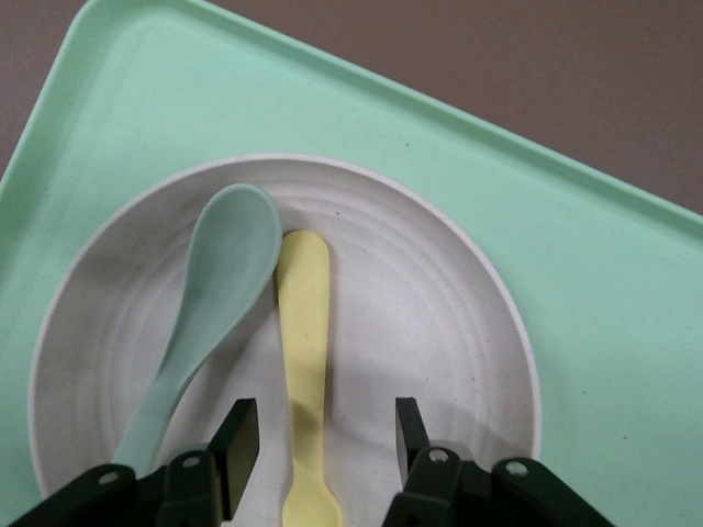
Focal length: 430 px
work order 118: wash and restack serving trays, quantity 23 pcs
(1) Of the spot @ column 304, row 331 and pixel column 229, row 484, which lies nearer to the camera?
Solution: Pixel column 229, row 484.
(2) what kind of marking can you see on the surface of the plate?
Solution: it has faint circular ridges running around it.
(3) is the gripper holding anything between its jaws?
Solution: no, nothing is gripped
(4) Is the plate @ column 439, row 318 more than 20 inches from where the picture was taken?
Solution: No.
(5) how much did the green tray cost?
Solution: can't tell from the photo
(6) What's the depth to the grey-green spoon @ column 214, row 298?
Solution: Roughly 6.8 inches.
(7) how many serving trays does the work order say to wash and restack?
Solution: the work order says 23 pcs.
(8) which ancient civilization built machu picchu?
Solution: the inca
